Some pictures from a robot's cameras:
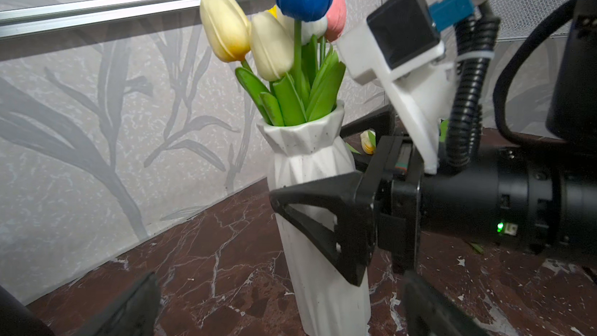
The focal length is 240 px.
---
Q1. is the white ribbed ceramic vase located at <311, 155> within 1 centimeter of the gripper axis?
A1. No

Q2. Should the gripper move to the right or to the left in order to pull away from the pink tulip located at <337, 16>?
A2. Left

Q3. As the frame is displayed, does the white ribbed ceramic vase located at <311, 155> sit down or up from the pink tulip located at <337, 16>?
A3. Down

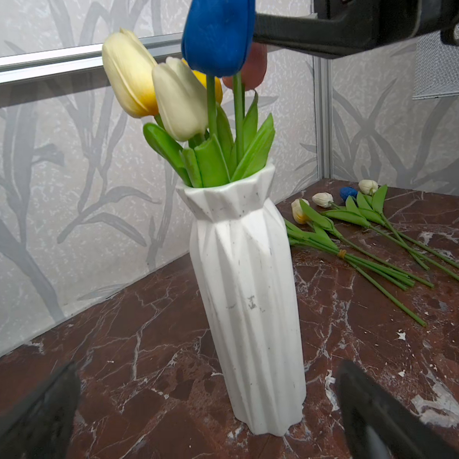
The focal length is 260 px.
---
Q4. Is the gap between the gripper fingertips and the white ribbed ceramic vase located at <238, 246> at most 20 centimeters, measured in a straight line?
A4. Yes

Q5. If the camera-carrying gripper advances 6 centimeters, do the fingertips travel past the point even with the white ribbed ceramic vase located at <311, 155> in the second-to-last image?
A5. No

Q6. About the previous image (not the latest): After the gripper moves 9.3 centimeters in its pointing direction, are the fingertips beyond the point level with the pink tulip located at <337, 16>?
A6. No

